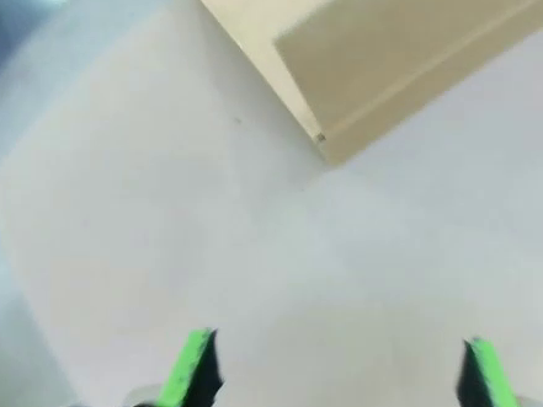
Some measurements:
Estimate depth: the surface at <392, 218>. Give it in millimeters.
approx. 379 mm

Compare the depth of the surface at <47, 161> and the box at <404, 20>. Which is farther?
the surface at <47, 161>

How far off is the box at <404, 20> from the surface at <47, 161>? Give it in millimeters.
approx. 416 mm

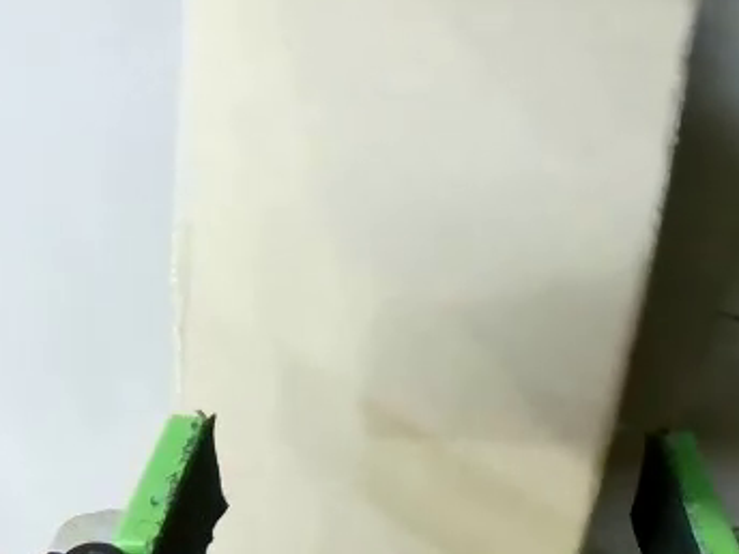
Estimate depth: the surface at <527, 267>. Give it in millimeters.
approx. 123 mm

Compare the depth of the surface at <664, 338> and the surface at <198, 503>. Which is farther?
the surface at <664, 338>

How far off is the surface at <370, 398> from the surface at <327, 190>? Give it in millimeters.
approx. 42 mm

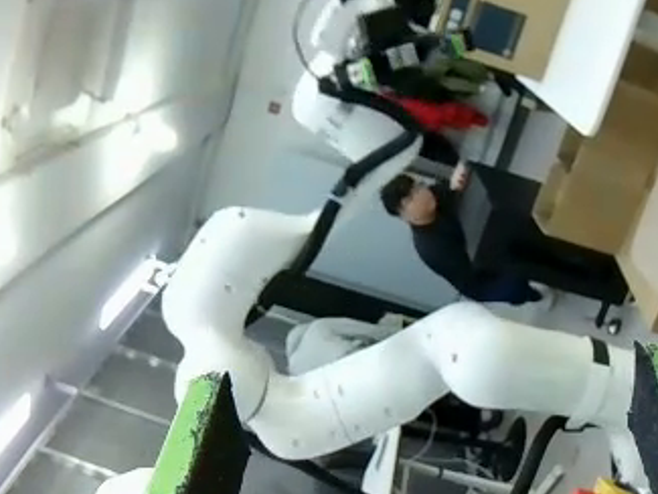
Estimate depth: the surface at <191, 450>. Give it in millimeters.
approx. 125 mm

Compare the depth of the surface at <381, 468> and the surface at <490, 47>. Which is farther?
the surface at <381, 468>

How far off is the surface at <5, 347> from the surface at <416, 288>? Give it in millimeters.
approx. 3223 mm

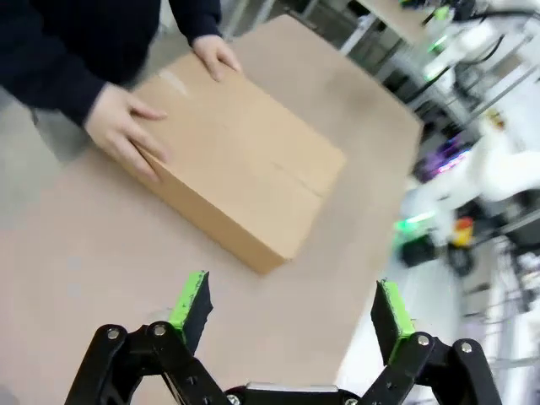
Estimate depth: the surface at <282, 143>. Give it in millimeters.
approx. 509 mm

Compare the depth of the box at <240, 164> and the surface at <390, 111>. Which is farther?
the surface at <390, 111>

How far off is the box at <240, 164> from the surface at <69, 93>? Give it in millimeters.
approx. 281 mm

